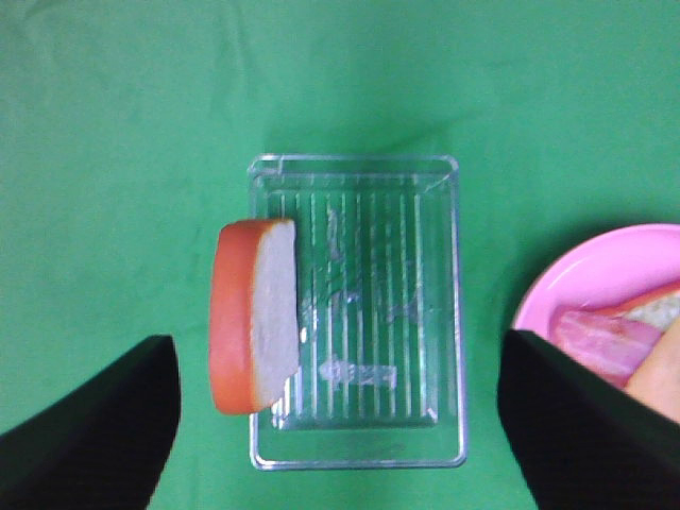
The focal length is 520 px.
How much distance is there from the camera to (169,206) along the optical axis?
371 millimetres

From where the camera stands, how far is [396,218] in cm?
37.7

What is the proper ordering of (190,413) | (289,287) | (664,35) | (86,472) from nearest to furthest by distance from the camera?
(86,472) < (289,287) < (190,413) < (664,35)

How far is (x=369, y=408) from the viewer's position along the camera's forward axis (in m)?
0.369

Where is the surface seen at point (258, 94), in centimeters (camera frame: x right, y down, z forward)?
(-5.7, -9.9, 37.9)

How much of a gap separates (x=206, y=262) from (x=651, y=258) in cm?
31.3

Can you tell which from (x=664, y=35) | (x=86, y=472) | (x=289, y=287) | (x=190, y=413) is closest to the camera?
(x=86, y=472)

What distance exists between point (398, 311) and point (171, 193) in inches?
7.14

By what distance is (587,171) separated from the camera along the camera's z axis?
0.385 metres

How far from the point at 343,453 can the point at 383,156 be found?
0.211 metres

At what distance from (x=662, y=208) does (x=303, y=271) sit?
0.868 ft

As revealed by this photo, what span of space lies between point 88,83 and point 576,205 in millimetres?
359

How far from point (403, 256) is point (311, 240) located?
0.066 meters

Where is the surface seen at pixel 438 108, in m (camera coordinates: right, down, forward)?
(0.073, -0.090, 0.384)

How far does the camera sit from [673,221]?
0.385 meters

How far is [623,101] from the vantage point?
1.277ft

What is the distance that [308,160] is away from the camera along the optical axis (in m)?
0.375

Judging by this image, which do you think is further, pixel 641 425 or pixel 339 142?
pixel 339 142

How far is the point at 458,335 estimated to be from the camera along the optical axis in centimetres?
35.9

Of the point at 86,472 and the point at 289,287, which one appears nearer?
the point at 86,472

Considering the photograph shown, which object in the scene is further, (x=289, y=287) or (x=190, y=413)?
(x=190, y=413)

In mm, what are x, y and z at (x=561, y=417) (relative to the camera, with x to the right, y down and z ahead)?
(39, 33, 93)

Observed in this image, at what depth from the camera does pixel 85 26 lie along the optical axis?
37.7 cm
